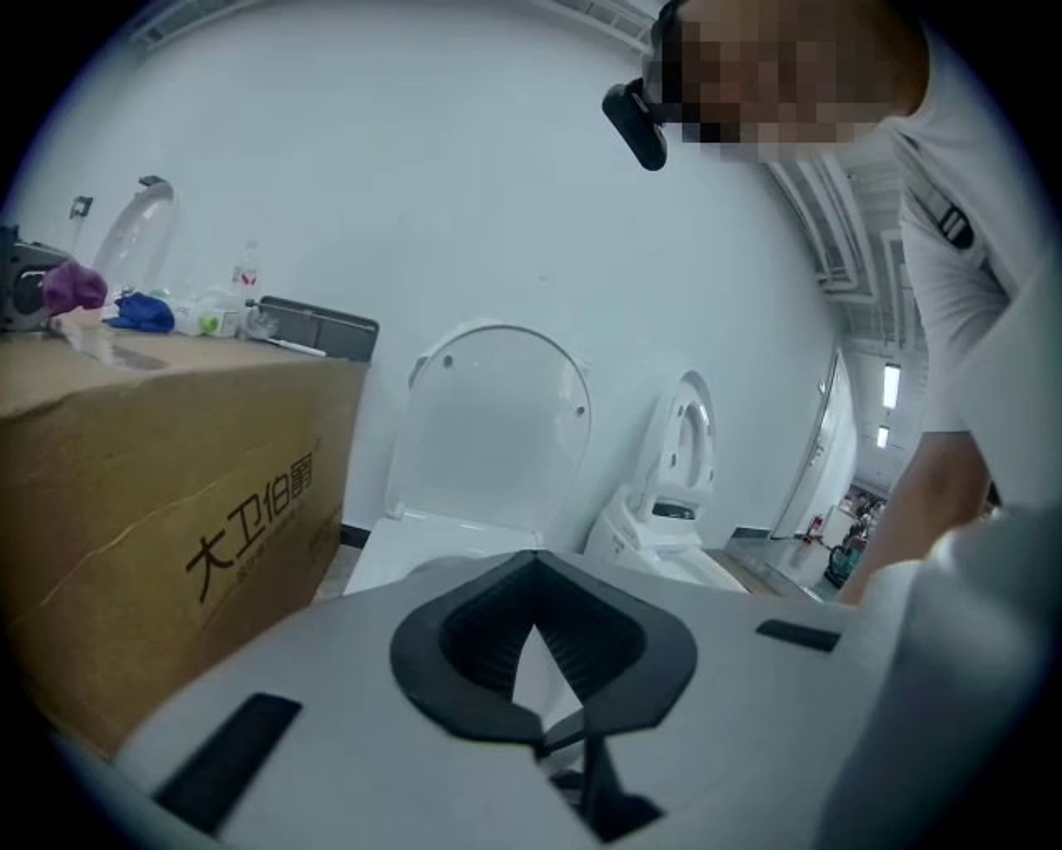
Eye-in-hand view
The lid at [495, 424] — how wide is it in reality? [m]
0.348 metres, roughly.
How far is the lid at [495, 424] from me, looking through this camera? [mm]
Roughly 455 millimetres from the viewpoint.
